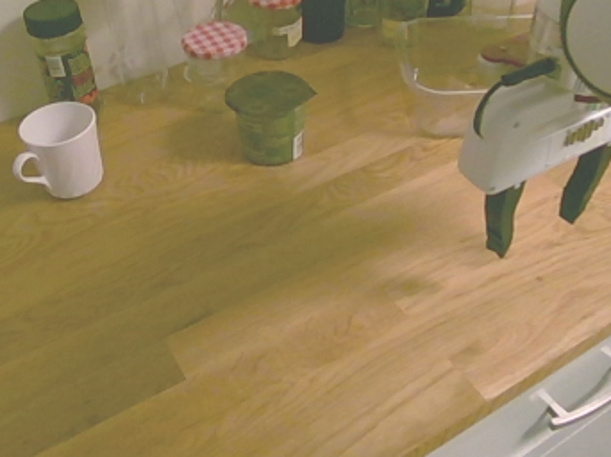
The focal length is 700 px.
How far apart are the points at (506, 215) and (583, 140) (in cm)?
8.4
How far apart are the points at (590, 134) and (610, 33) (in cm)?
21.6
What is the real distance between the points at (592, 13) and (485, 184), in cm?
18.4
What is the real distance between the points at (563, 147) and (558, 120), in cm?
3.0
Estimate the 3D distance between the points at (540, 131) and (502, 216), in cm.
9.3
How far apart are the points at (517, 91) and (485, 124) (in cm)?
3.2
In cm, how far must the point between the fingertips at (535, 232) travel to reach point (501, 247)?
4.9
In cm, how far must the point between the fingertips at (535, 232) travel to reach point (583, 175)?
6.6
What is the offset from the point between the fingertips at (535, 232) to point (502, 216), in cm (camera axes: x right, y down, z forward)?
-4.7, -2.0, -5.2
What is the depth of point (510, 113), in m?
0.49
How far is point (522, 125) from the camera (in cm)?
50.1
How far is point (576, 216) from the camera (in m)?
0.64
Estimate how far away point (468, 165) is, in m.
0.53
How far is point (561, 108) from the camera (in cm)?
51.5
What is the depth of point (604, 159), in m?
0.60
